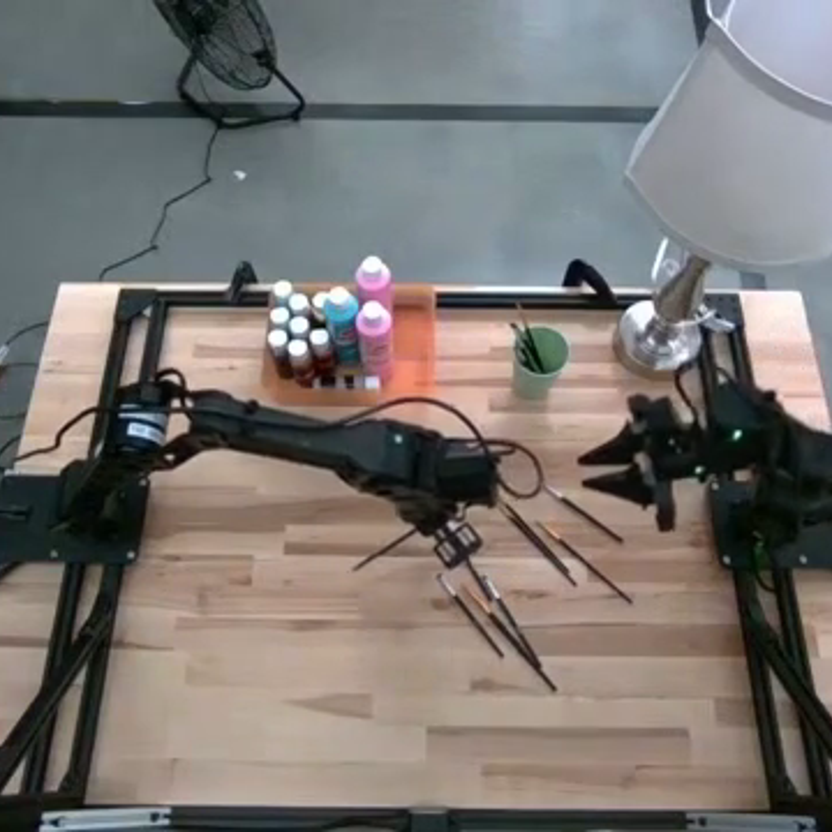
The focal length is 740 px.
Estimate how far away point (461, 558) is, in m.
0.89
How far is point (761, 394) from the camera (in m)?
0.80
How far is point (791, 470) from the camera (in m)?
0.82
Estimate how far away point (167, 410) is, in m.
0.74
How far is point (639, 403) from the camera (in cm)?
93.4
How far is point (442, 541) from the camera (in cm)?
89.8
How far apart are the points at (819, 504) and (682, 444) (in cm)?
21.9
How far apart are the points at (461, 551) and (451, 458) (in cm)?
14.6
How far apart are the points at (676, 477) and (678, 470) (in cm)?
1.2
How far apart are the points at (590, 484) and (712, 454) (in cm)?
14.4
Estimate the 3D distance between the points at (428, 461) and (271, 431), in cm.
17.8
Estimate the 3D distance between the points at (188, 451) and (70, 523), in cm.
30.0
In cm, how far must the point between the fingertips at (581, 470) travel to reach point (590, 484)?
2.5
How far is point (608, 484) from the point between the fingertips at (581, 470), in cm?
4.2
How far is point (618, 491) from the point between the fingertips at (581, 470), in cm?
5.2
